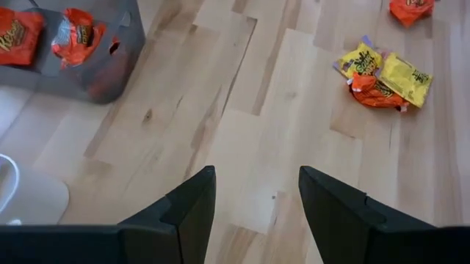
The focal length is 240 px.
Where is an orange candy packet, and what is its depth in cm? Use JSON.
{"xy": [372, 94], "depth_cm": 30.2}
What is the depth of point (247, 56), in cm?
32.7
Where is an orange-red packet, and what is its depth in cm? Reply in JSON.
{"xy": [408, 10], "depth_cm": 35.5}
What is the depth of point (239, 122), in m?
0.291
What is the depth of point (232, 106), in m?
0.297
